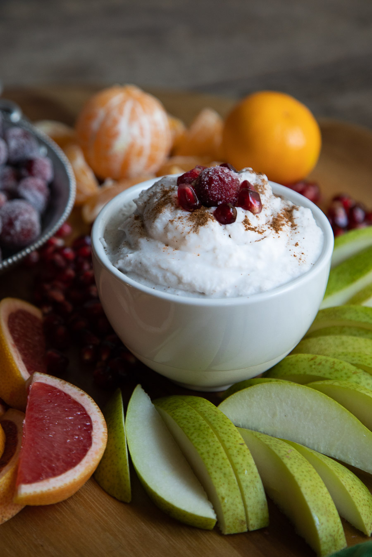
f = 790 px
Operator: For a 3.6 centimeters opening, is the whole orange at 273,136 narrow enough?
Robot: nope
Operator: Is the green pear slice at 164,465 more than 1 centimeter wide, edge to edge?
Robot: yep
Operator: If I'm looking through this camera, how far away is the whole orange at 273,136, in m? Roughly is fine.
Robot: 0.50 meters
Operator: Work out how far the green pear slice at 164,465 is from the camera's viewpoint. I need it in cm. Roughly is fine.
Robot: 33 centimeters
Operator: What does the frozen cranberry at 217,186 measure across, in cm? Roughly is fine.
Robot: 2 centimeters
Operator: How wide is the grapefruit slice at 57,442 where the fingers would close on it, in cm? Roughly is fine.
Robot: 3 centimeters
